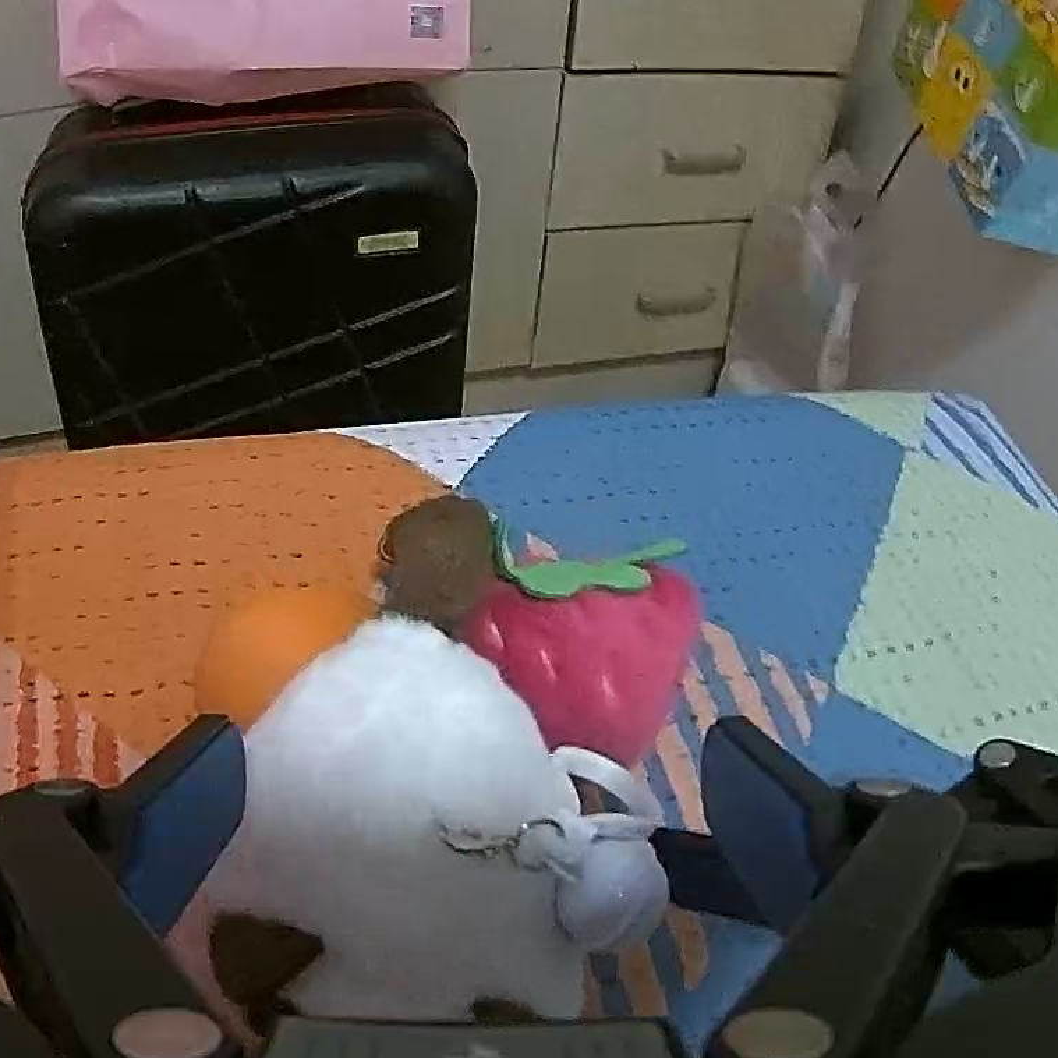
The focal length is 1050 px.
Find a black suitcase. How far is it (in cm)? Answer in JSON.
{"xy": [253, 275], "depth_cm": 75.9}
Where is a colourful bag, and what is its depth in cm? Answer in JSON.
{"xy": [1039, 95], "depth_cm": 63.3}
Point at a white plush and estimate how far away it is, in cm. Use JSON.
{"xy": [399, 788], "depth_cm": 15.8}
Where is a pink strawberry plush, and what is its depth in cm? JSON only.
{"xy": [593, 634], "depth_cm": 22.1}
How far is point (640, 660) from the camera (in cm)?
22.1
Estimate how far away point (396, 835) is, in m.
0.154
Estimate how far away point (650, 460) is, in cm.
32.2
